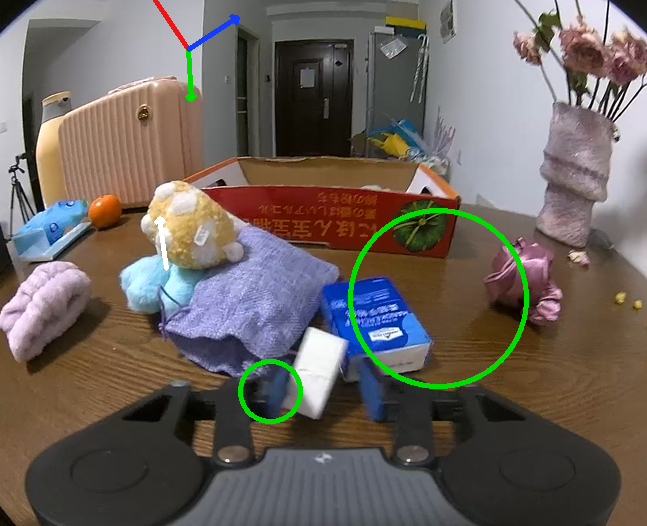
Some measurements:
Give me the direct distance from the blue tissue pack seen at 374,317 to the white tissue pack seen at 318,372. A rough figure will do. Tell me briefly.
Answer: Just about 70 mm.
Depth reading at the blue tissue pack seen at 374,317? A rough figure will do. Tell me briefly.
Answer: Looks like 187 mm.
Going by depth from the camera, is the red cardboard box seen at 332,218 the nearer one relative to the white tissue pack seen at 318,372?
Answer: Nope
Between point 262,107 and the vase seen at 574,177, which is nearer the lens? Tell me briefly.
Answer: The nearer one is the vase seen at 574,177.
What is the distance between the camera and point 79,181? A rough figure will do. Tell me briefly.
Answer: It's about 455 mm away.
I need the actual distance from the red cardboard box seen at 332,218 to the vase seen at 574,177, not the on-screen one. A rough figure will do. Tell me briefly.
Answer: It comes to 404 mm.
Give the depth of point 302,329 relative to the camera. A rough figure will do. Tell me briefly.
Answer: 197 mm.
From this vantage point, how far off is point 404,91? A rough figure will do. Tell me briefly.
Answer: Approximately 2522 mm.
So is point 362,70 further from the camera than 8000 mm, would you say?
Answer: Nope
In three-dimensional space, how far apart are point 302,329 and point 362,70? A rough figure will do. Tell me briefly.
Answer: It's about 4772 mm.
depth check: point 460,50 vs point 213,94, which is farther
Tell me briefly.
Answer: The farther one is point 213,94.
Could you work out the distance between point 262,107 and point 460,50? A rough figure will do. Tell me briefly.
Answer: It's about 3118 mm.
